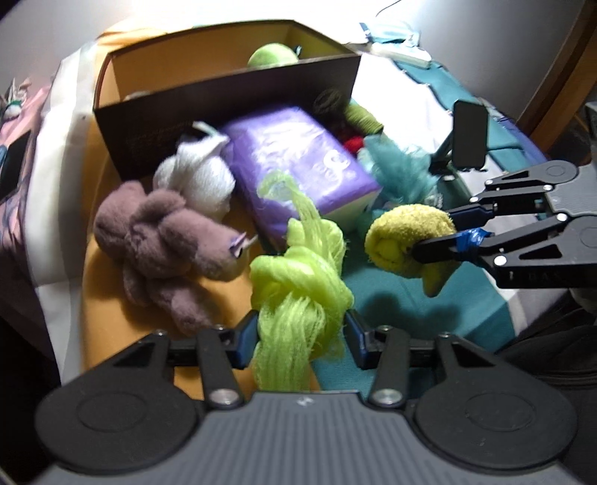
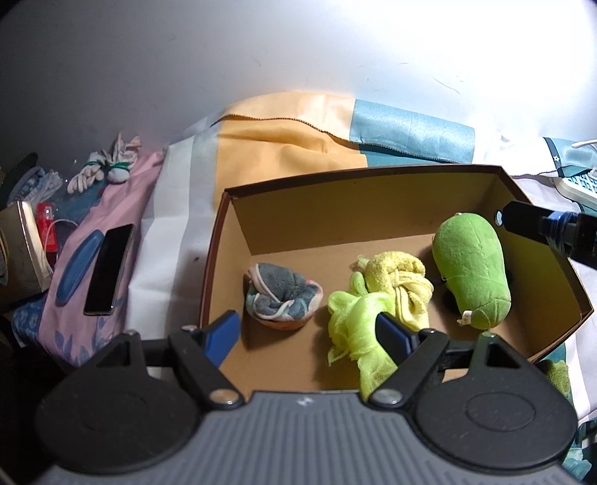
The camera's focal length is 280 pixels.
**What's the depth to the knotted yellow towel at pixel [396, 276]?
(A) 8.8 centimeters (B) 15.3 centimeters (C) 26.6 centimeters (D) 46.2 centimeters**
C

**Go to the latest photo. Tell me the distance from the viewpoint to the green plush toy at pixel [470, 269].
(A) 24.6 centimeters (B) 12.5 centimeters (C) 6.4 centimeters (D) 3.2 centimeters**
A

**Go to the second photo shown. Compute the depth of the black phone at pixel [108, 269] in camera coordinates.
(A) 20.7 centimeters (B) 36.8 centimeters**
B

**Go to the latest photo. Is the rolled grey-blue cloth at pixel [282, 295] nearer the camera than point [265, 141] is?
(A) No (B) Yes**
B

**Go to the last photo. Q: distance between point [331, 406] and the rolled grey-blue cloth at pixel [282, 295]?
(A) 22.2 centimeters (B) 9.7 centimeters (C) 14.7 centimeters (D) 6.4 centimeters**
A

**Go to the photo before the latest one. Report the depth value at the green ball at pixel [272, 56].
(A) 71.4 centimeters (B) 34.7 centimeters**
B

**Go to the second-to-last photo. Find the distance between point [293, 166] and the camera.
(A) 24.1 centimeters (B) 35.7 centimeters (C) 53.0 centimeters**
A

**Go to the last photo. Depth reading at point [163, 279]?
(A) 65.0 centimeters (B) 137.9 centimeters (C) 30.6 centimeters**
C

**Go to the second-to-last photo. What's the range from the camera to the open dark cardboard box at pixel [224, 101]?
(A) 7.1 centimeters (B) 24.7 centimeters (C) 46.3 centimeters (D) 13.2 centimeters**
B

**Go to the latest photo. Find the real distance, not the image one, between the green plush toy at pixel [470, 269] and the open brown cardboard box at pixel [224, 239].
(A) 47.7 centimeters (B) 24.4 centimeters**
B

